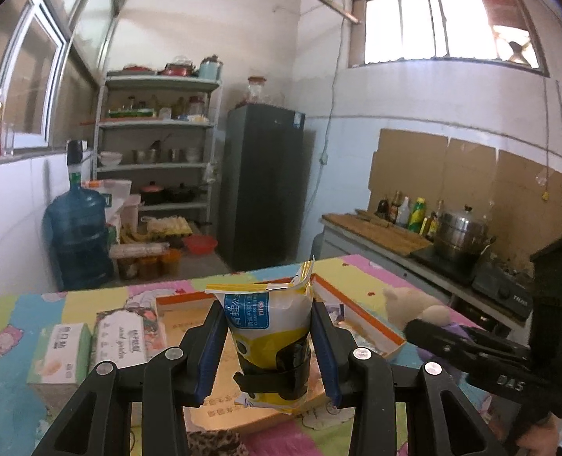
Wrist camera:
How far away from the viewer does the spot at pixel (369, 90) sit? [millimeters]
About 1638 millimeters from the camera.
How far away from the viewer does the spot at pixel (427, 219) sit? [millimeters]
About 1301 millimeters from the camera.
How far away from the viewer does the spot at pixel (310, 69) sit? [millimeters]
About 2156 millimeters from the camera.
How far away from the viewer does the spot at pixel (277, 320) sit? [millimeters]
About 105 millimeters from the camera.
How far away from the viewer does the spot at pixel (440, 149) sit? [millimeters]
About 1222 millimeters from the camera.
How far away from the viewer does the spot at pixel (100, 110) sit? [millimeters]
About 1283 millimeters from the camera.
